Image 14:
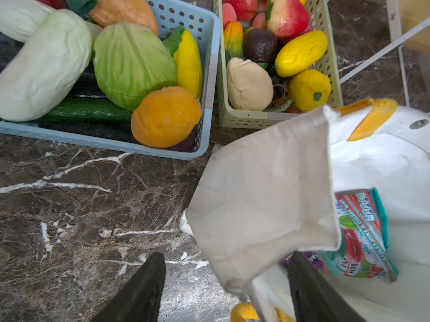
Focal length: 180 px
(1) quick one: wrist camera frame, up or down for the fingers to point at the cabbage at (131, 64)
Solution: up
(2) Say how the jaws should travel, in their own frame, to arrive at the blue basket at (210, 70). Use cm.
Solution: 1.8 centimetres to the left / 8.1 centimetres up / 22.1 centimetres forward
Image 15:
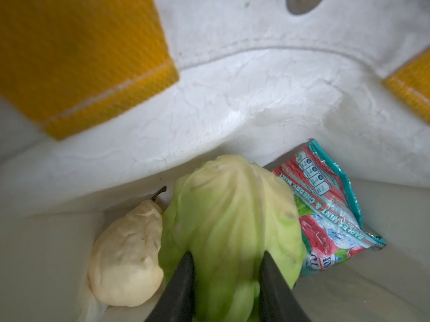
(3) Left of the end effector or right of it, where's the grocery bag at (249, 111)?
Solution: right
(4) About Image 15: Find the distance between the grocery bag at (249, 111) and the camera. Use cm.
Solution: 9.9 centimetres
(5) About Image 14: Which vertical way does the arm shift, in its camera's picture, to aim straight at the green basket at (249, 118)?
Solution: up
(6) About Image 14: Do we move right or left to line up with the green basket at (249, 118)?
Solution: right
